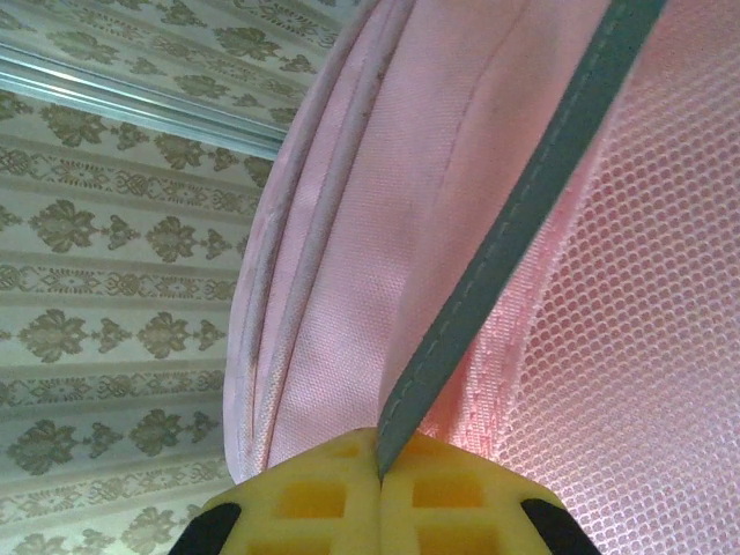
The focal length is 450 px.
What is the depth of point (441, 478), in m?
0.070
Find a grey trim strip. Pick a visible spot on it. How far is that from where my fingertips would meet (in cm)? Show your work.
Where the fingertips would meet: pixel (379, 449), depth ≈ 9.3 cm
Grey trim strip: pixel (35, 75), depth ≈ 53.8 cm
Ahead = object depth - fingertip depth = 53.8 - 9.3 = 44.5 cm
Right of the fingertips ≈ -40.9 cm
Down from the fingertips ≈ -27.8 cm
Total distance = √(ahead² + right² + down²) = √(44.5² + (-40.9)² + (-27.8)²) = 66.5 cm
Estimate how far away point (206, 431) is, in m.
0.697
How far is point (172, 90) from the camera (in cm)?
61.2
